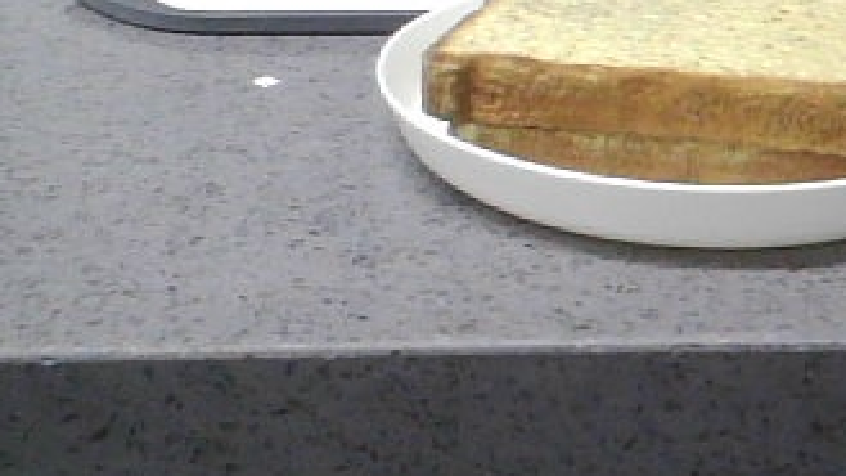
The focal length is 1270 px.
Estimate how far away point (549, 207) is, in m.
0.294
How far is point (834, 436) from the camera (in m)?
0.270
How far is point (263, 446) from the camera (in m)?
0.267
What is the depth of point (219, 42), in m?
0.444
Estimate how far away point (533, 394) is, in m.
0.265
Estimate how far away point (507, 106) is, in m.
0.310
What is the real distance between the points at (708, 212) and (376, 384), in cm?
8.1
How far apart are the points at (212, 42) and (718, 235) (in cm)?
23.4
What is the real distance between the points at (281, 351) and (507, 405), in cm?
4.8
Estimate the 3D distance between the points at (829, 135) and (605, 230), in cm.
5.6
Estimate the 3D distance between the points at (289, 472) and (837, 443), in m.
0.117
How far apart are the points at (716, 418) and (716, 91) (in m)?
0.077
